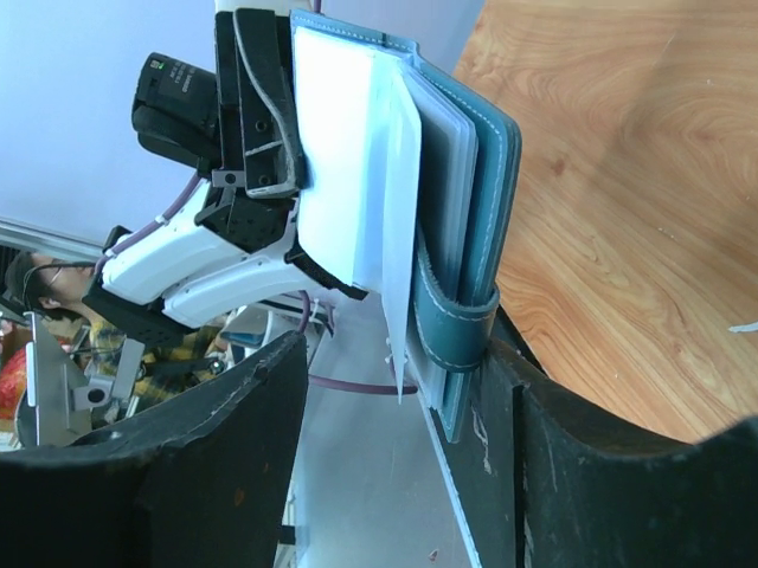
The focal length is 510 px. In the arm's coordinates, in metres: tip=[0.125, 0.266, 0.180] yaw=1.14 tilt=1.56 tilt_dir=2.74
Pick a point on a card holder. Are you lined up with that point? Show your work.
Card holder: pixel (479, 179)
Where the gripper would land, going straight down: (756, 440)
Gap right in the picture ≈ 0.053 m, after correcting for the viewing angle (in raw pixels, the point is left of the landing spot)
Gap up in the picture ≈ 0.016 m
Picture right, in the arm's axes = (cos(yaw), sin(yaw)) = (cos(1.14), sin(1.14)) = (0.418, 0.909)
Picture up, in the arm's axes = (-sin(yaw), cos(yaw)) = (-0.909, 0.418)
Move = gap right × picture right + gap up × picture up = 0.053 × (0.418, 0.909) + 0.016 × (-0.909, 0.418) = (0.008, 0.055) m
New position = tip + move = (0.125, 0.266) + (0.008, 0.055) = (0.133, 0.321) m
Distance to move = √(0.008² + 0.055²) = 0.056 m
Lined up (within 0.02 m)? 0.056 ≥ 0.02, so no
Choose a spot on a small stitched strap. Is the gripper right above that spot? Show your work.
Small stitched strap: pixel (455, 322)
Where the gripper would land, going straight down: (756, 440)
Gap right in the picture ≈ 0.028 m, after correcting for the viewing angle (in raw pixels, the point is left of the landing spot)
Gap up in the picture ≈ -0.007 m, after correcting for the viewing angle (in raw pixels, the point is above the landing spot)
Picture right, in the arm's axes = (cos(yaw), sin(yaw)) = (cos(1.14), sin(1.14)) = (0.418, 0.909)
Picture up, in the arm's axes = (-sin(yaw), cos(yaw)) = (-0.909, 0.418)
Move = gap right × picture right + gap up × picture up = 0.028 × (0.418, 0.909) + (-0.007) × (-0.909, 0.418) = (0.018, 0.023) m
New position = tip + move = (0.125, 0.266) + (0.018, 0.023) = (0.143, 0.289) m
Distance to move = √(0.018² + 0.023²) = 0.029 m
Lined up (within 0.02 m)? 0.029 ≥ 0.02, so no
